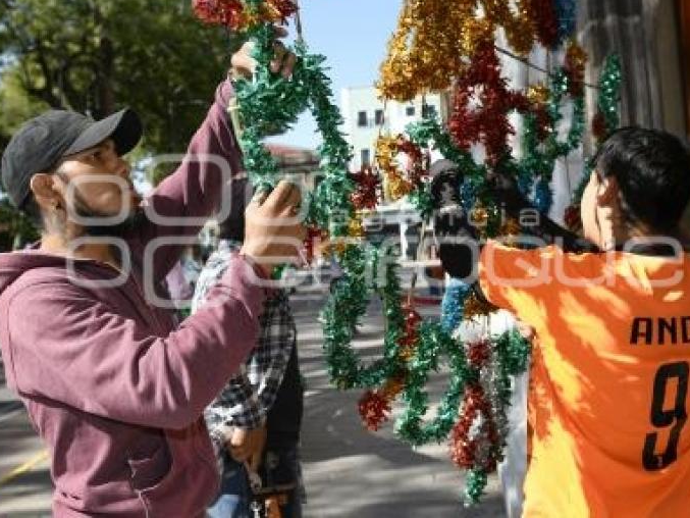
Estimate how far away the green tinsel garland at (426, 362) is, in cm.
250.0
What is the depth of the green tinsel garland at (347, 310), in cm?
232.0
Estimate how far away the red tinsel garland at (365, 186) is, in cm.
229.5
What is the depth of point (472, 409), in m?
2.570
